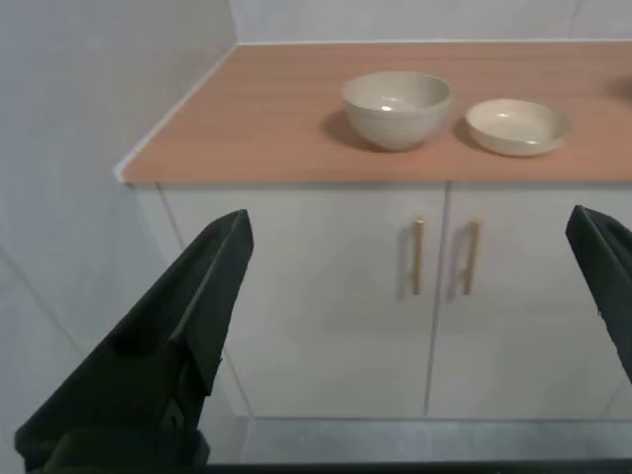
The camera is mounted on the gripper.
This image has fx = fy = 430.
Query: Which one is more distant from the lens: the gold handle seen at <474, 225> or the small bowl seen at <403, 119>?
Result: gold handle
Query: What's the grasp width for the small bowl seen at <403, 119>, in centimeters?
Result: 11.8
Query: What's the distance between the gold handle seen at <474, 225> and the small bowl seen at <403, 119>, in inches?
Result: 6.9
